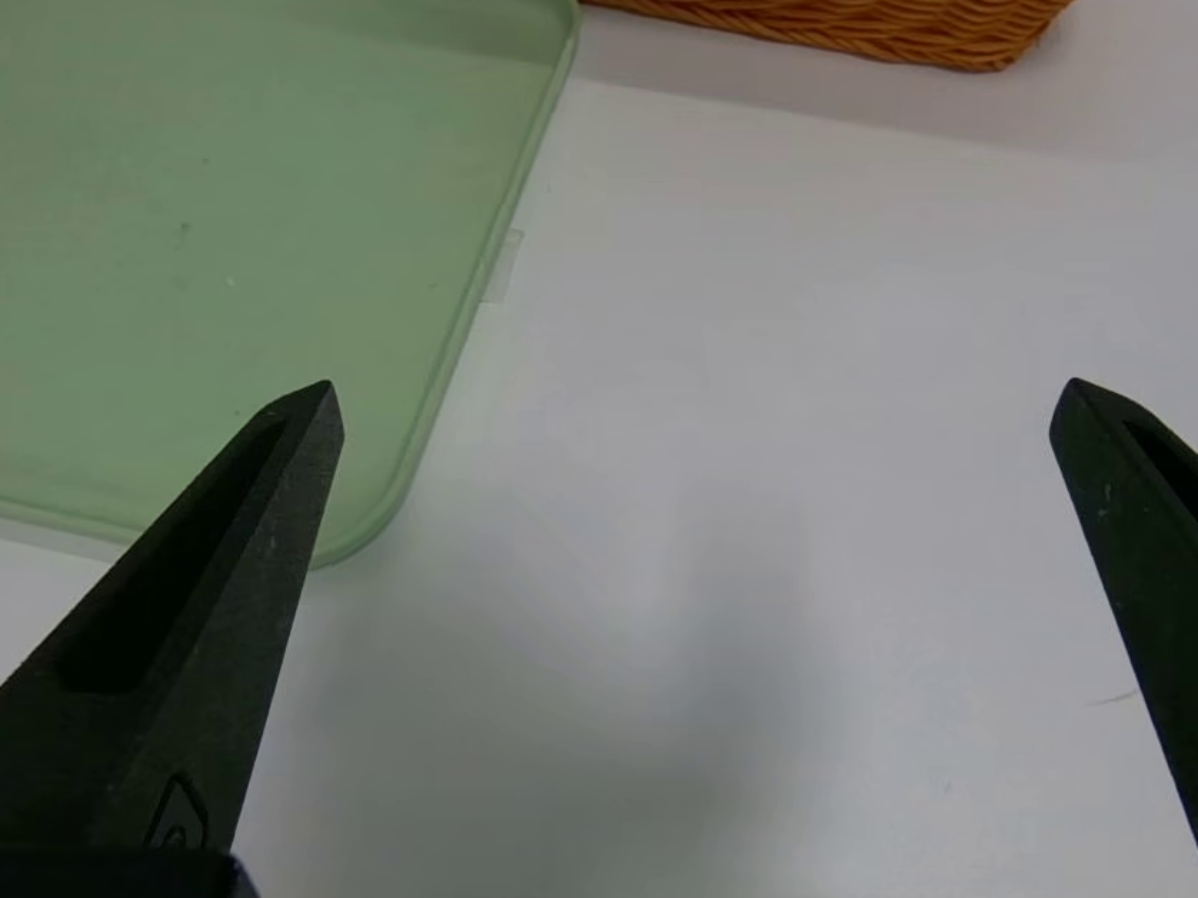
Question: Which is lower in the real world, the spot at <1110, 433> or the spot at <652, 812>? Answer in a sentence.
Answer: The one that's lower is the spot at <652, 812>.

